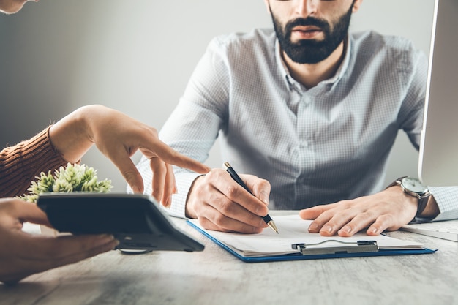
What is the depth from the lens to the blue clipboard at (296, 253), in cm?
72.0
